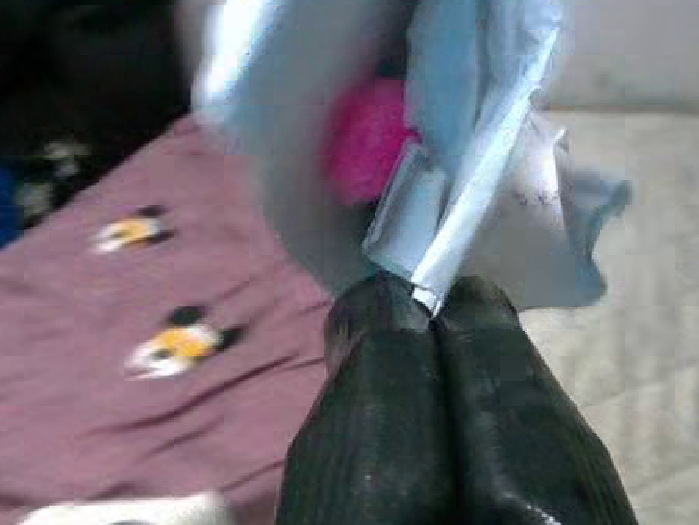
[request] Determine whether the spot at pixel (641, 281) is positioned at a distance of less than 600 mm from the camera. Return a boolean.
[reply] False
[request] Determine whether the crumpled pale-blue wrapper @ (406, 94) is positioned at a distance of less than 49 mm from the camera. Return a boolean.
[reply] False
[request] Determine whether the spot at pixel (190, 464) is positioned at a distance of less than 850 mm from the camera. Return a boolean.
[reply] True
[request] Determine whether the spot at pixel (160, 334) is positioned at a distance of less than 390 mm from the camera. Return a boolean.
[reply] False
